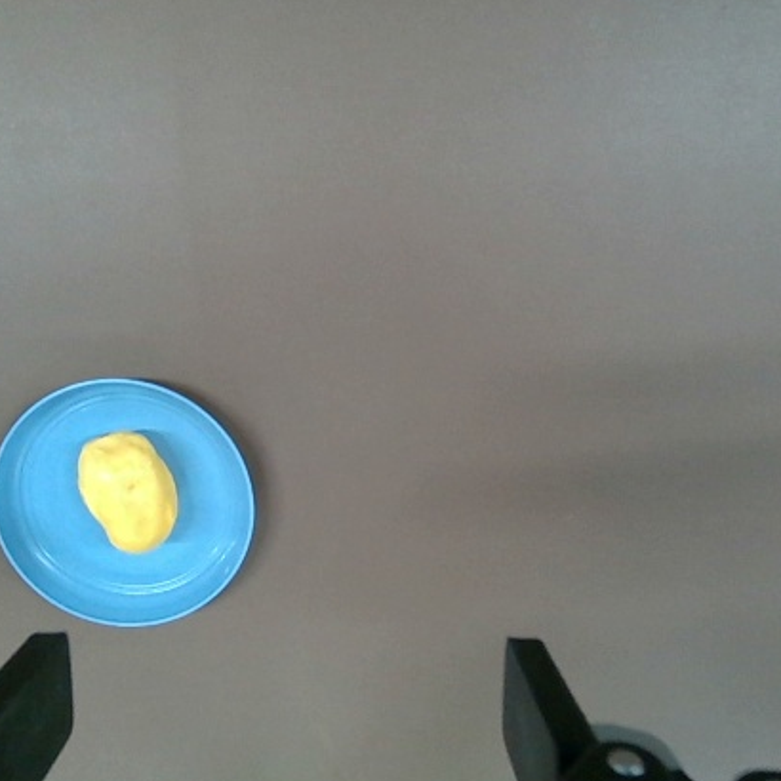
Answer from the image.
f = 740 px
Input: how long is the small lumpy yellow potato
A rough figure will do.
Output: Approximately 9 cm.
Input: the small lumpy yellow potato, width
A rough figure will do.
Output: Approximately 6 cm.
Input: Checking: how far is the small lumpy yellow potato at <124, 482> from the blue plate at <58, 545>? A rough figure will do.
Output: Approximately 11 cm.
